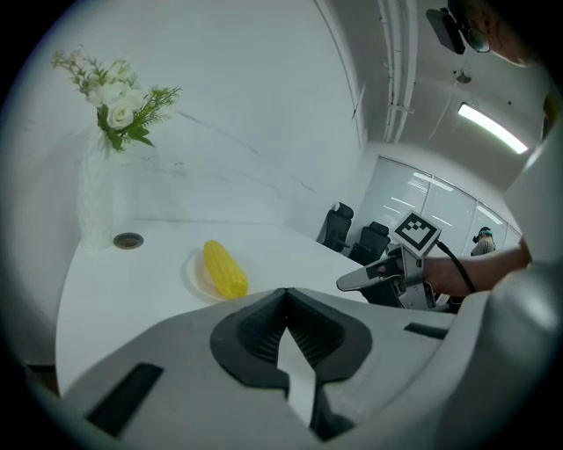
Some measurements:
**Estimate the real-world distance between point (306, 231) and point (193, 143). Report lengths in inches.**
Estimated: 45.4 inches.

**Hey, which is nearer the camera, point (375, 183) or point (288, 105)?**
It's point (288, 105).

**how far between point (284, 211) and point (375, 183)
Report lengths in inches.**
It comes to 87.8 inches.

**How much distance separates the camera from point (160, 228)? Report lengths in inches.**
It's roughly 11.5 inches from the lens.

**Tell me the distance between point (288, 105) and point (382, 229). Report lengths in inches.**
About 91.0 inches.

**Compute the depth of point (284, 211) in camera coordinates. Report lengths in inches.**
Depth: 33.4 inches.

**Compute the depth of point (306, 231) in camera coordinates. Report lengths in inches.**
Looks like 51.4 inches.

